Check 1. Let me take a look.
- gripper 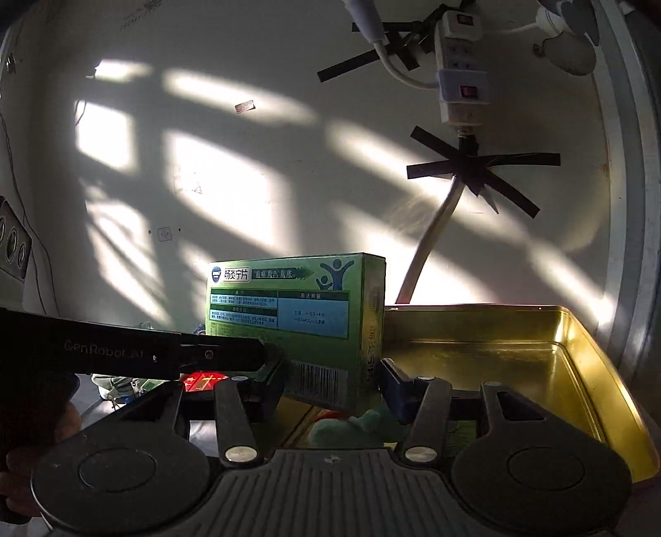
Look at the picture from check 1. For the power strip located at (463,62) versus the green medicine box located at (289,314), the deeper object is the power strip.
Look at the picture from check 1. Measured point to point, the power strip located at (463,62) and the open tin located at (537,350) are 39.5 cm apart.
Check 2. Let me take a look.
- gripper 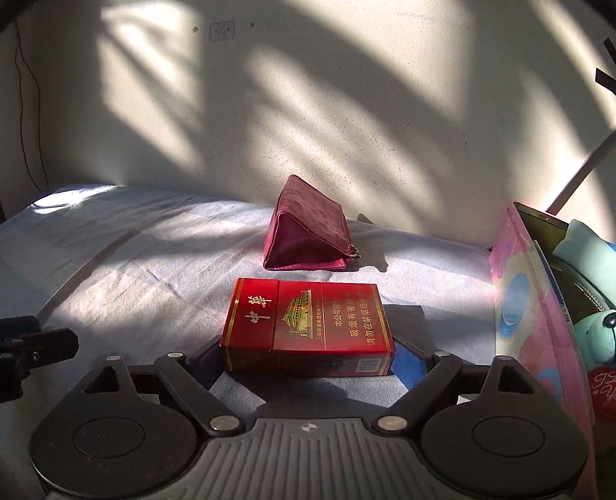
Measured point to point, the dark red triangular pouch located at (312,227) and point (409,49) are 19.6 cm apart.
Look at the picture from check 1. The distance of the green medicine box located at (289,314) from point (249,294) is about 3.0 cm.
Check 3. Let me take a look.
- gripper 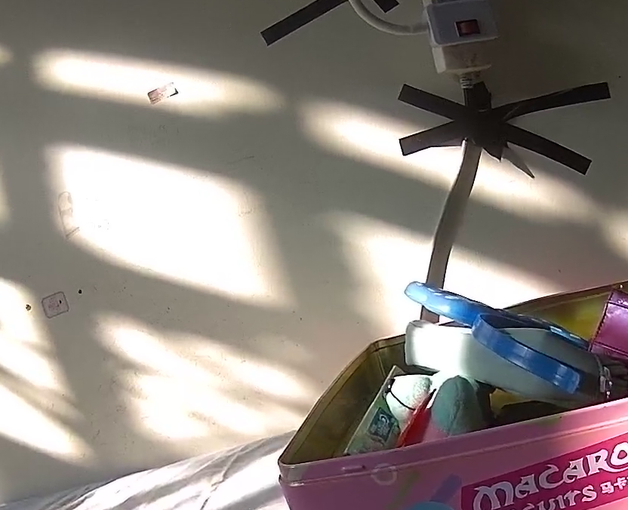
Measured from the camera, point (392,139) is 55.5 cm away.
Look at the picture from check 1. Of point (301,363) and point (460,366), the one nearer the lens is point (301,363).
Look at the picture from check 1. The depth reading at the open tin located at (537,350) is 35.6 cm.
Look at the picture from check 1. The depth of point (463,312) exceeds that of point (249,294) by 23.3 cm.
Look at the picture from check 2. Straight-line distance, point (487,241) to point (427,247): 10.2 cm.
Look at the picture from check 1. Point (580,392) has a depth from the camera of 24.4 cm.
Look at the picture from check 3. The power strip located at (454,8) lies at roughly 47.5 cm from the camera.
